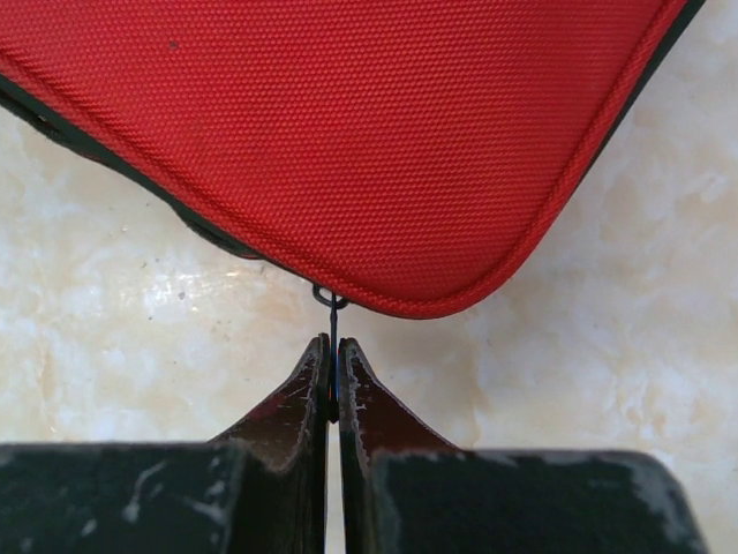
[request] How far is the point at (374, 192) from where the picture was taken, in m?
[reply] That's 0.134 m.
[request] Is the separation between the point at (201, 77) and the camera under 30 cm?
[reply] Yes
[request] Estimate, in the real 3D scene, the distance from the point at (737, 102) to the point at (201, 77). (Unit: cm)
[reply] ~24.8 cm
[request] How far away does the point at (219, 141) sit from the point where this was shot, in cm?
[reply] Estimated at 13.2 cm.
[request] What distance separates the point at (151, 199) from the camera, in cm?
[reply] Somewhere near 22.9 cm.
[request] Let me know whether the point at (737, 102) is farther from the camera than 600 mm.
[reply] No
